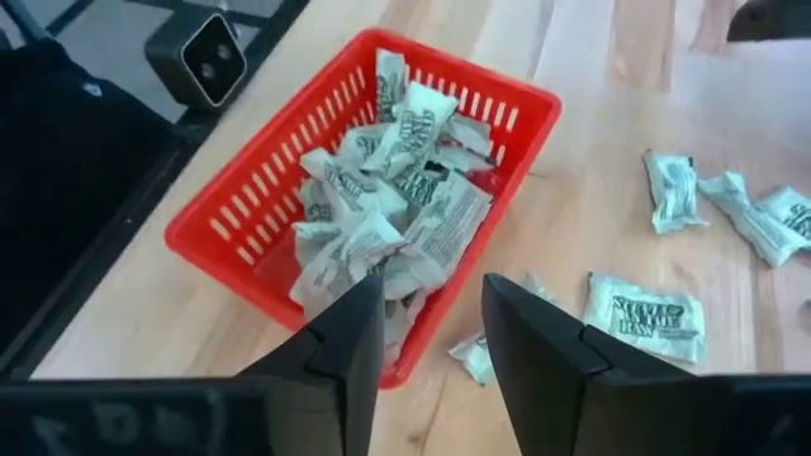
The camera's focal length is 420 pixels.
Prompt: Which direction, left or right, do you sweep the stray packet at x=654, y=321 to get it farther from the gripper, as the camera sees it?
Response: right

Prompt: Starting at the middle of the photo, does the path to the stray packet at x=654, y=321 head away from or towards the right border?
Response: towards

